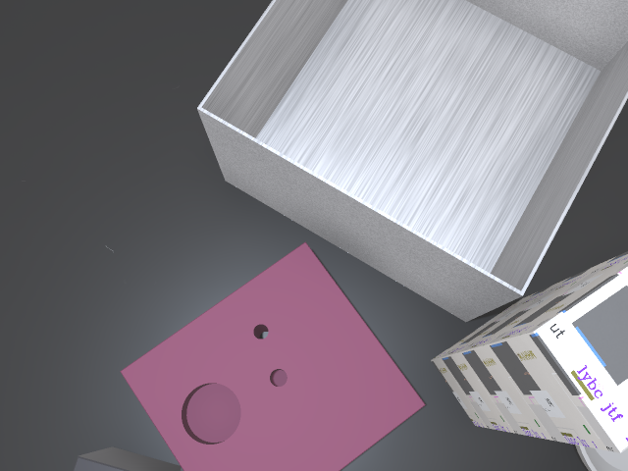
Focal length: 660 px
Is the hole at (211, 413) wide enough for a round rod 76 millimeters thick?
No

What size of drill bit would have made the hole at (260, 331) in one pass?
~9 millimeters

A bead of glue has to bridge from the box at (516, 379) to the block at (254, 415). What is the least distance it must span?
~27 millimeters

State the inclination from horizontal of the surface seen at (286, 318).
~0°

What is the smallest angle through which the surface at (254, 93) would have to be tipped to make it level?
~90°

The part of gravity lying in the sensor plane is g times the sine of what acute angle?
~14°

